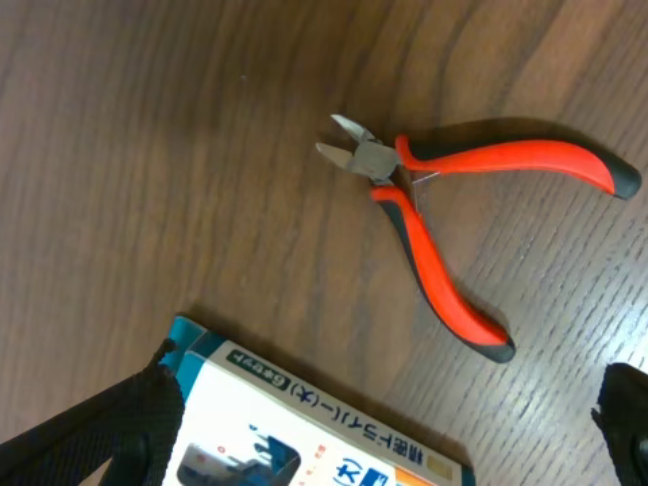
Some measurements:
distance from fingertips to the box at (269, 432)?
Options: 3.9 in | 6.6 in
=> 3.9 in
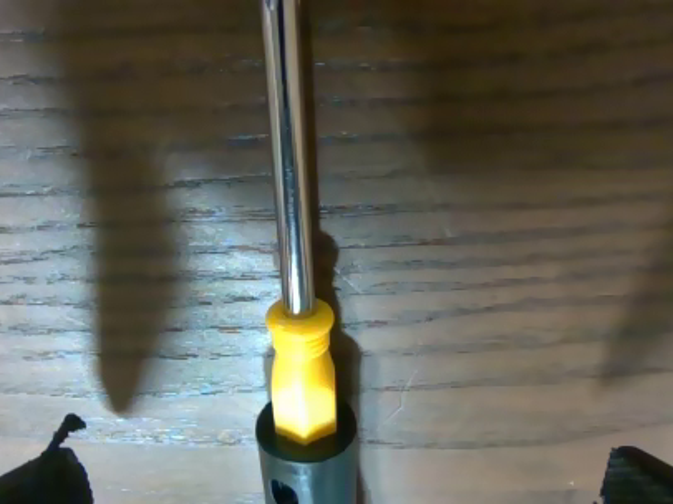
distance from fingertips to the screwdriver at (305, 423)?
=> 0.6 in
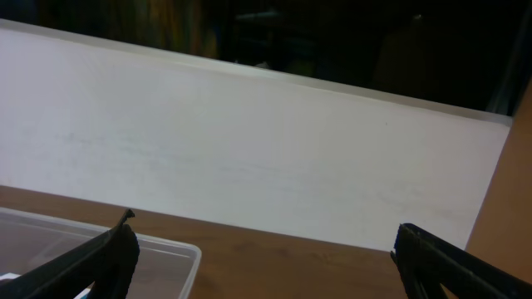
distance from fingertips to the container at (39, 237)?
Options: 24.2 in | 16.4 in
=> 16.4 in
